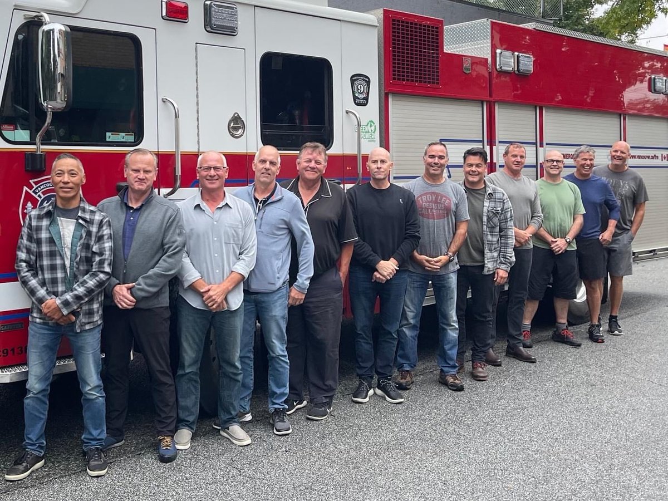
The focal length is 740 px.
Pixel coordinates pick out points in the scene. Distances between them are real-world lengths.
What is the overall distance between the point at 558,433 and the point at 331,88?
2.96m

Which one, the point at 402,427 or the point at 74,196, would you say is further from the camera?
the point at 402,427

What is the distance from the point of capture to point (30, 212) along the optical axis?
4.06 metres

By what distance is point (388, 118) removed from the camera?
6090 mm

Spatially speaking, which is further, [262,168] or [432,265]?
[432,265]

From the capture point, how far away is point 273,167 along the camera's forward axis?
4723 mm

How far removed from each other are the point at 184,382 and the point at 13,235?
1.33 meters

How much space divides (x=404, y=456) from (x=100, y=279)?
2.06 metres

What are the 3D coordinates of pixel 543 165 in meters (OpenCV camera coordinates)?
(2.07, -0.84, 7.27)

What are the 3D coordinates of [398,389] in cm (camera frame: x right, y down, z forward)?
(50, 109, 575)

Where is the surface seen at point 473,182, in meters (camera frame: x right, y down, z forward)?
(1.13, -0.55, 5.98)

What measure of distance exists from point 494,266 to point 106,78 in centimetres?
327

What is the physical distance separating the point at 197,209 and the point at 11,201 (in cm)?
105

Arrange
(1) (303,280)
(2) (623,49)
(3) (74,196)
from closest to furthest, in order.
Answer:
(3) (74,196)
(1) (303,280)
(2) (623,49)

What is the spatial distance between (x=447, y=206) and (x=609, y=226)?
8.19 feet

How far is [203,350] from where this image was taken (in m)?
4.93

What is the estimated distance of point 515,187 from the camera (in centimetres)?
645

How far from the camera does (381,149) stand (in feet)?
17.5

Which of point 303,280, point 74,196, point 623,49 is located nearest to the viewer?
point 74,196

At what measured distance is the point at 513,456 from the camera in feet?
14.4

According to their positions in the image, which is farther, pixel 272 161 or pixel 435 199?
pixel 435 199

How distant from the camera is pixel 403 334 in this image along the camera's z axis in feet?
18.5

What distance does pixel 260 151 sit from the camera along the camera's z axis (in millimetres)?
4723
